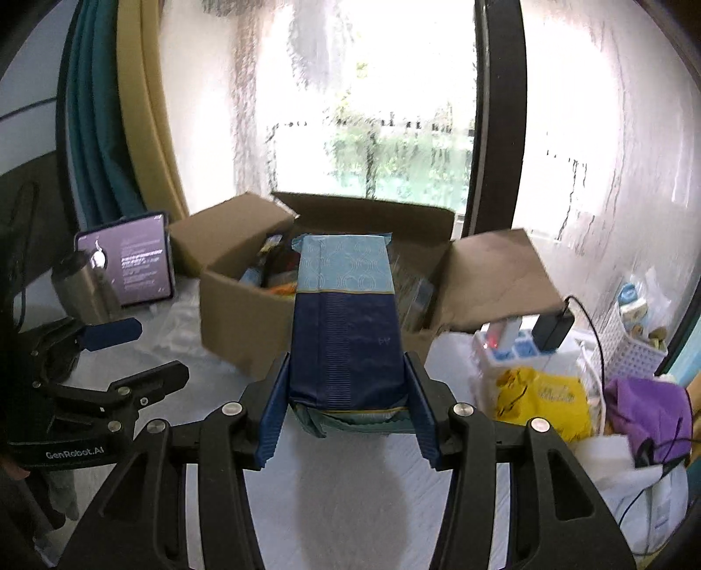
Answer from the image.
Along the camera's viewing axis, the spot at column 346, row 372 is 4.1 inches out.
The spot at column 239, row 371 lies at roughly 12.9 inches from the camera.
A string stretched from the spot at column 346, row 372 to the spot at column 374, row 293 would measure 1.7 inches.
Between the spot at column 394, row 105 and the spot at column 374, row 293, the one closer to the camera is the spot at column 374, row 293.
